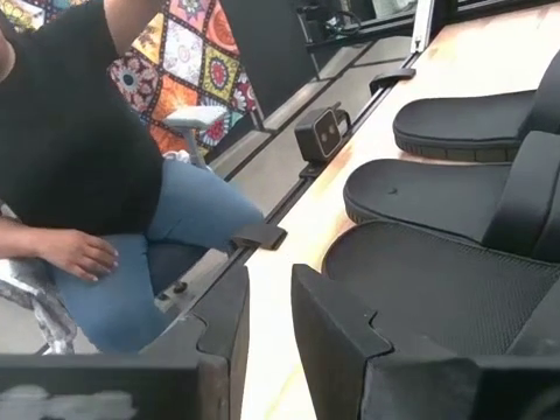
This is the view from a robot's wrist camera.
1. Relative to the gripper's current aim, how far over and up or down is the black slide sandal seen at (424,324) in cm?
Just 9.3 cm right and 7.3 cm down.
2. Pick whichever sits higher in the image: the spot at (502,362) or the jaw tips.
The jaw tips are higher in the image.
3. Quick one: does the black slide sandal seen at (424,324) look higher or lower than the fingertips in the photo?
In the photo, the black slide sandal seen at (424,324) appears lower than the fingertips.
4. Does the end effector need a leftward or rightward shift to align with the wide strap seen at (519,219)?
Pretty sure it's right.
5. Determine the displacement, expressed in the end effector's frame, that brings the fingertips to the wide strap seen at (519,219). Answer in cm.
You'd move 15.5 cm right, 2.4 cm down and 10.5 cm forward.
